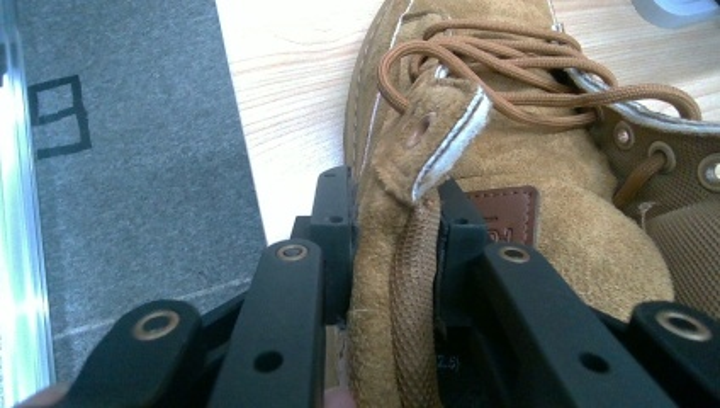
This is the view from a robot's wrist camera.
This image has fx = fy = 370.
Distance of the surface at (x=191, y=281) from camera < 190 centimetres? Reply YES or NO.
YES
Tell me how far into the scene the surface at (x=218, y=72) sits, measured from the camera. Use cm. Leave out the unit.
89.9
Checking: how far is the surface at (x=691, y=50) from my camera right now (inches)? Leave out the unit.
10.1
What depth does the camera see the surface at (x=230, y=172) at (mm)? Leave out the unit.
844
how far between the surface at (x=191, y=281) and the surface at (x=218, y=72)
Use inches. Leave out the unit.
19.8
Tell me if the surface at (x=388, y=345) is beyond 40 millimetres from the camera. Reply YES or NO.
YES
